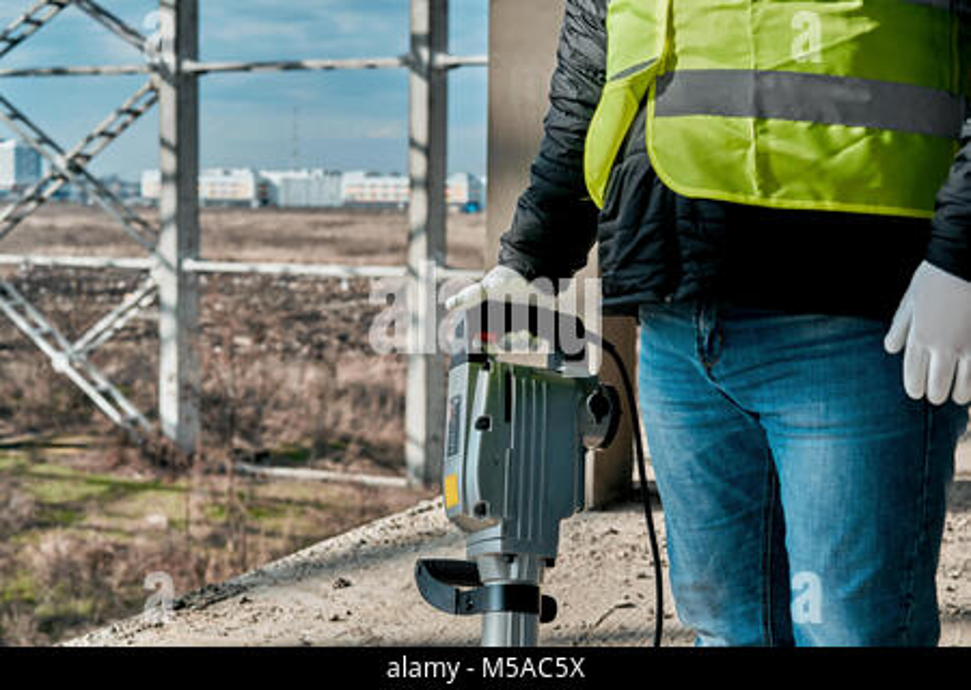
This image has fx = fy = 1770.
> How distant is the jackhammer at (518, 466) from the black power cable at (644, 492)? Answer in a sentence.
The 3D distance between the black power cable at (644, 492) and the jackhammer at (518, 466) comes to 0.29 m.
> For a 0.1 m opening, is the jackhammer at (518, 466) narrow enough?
No
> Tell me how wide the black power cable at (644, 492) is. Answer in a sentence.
To fit around the black power cable at (644, 492), the fingers should spread 0.01 m.
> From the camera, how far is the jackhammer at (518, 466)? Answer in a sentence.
Along the camera's viewing axis, the jackhammer at (518, 466) is 2.14 m out.
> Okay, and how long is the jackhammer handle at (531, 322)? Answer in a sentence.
Tip to tip, the jackhammer handle at (531, 322) measures about 0.17 m.
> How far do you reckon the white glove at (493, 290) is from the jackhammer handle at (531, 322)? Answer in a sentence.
Measured in 3D, the distance from the white glove at (493, 290) to the jackhammer handle at (531, 322) is 0.18 m.
